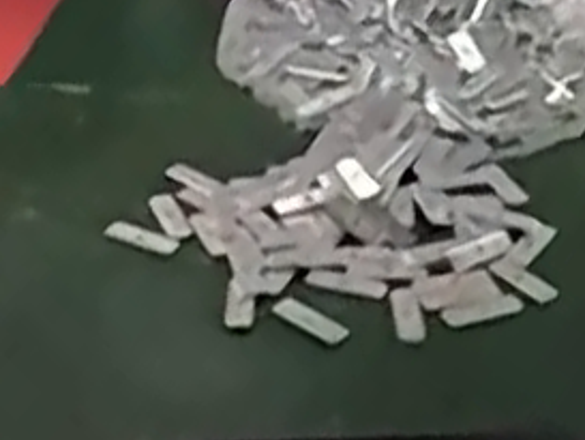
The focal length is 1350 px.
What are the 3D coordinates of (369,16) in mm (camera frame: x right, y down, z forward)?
(31, -81, 537)

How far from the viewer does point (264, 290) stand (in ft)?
1.36

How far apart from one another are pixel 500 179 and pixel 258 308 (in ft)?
0.35

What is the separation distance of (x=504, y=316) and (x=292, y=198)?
8.5 centimetres

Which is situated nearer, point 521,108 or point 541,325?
point 541,325

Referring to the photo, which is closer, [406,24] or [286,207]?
[286,207]

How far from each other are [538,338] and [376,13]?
0.18 m

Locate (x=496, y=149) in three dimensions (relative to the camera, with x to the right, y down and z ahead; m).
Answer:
(0.073, -0.025, 0.481)

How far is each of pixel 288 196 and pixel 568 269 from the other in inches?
3.78

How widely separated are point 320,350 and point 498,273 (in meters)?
0.07

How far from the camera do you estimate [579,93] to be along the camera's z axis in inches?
19.73

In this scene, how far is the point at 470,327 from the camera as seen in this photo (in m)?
0.40

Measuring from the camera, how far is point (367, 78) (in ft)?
1.69

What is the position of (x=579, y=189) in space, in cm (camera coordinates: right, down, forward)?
(9.9, -1.0, 45.8)

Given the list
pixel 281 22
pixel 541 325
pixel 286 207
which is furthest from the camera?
pixel 281 22

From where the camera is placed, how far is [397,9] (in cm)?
53.4

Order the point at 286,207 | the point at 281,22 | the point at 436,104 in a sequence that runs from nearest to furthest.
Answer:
the point at 286,207 → the point at 436,104 → the point at 281,22

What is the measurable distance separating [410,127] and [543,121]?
0.167ft

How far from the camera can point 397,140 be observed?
47.8 centimetres

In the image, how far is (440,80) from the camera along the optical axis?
0.51 meters

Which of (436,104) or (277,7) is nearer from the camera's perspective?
(436,104)

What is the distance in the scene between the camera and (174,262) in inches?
16.93

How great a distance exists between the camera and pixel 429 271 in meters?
0.42
